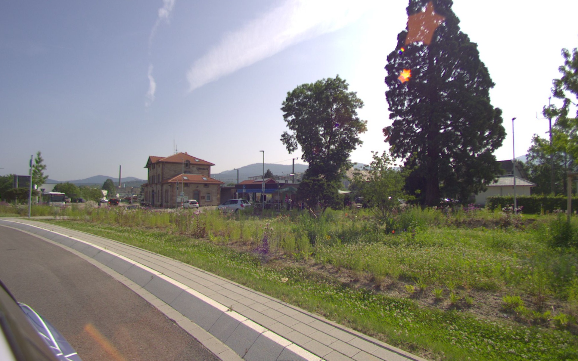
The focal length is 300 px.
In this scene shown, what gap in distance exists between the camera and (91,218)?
16083 millimetres

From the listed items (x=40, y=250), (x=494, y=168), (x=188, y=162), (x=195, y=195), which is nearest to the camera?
(x=40, y=250)

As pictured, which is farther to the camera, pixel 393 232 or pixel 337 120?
pixel 337 120

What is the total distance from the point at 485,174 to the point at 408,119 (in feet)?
42.8

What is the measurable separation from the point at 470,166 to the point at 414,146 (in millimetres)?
6875

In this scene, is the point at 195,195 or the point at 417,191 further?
the point at 195,195

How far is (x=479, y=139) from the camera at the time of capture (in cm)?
3177

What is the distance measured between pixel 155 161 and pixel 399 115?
157 feet

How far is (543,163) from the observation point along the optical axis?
66516mm

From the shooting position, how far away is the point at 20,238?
990 cm

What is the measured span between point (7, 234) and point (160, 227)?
504 centimetres

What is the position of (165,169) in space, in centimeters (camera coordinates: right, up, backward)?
(-2295, 184, -5779)

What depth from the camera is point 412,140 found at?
112 feet

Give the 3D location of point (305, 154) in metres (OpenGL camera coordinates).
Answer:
(2.53, 2.94, -36.52)

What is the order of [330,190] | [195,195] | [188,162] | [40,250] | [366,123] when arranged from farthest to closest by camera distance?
1. [188,162]
2. [195,195]
3. [366,123]
4. [330,190]
5. [40,250]

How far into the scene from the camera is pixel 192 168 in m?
60.7

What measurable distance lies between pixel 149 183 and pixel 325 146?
4629 cm

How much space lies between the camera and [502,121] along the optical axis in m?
33.0

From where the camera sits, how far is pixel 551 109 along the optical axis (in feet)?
30.1

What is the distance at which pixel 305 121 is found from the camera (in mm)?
36951

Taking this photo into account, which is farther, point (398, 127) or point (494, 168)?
point (398, 127)

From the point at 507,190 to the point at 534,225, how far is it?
142 ft

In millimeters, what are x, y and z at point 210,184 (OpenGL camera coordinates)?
(-13703, -993, -55887)
